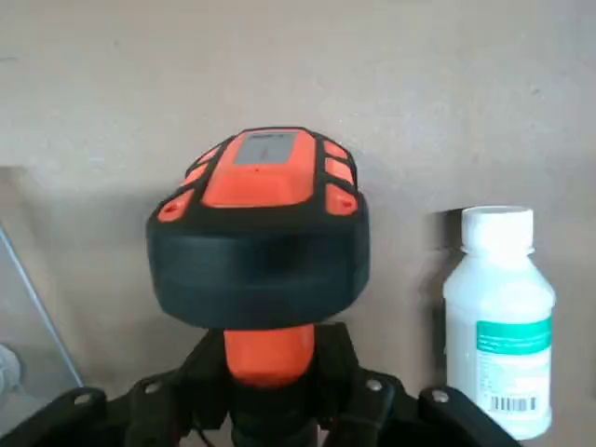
the spot at (123,66) z-depth (centimetres)	17.7
white bottle position in the image	(499,322)
the spot at (366,83) depth (centimetres)	17.6
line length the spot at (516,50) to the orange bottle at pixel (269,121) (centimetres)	no orange bottle in this image
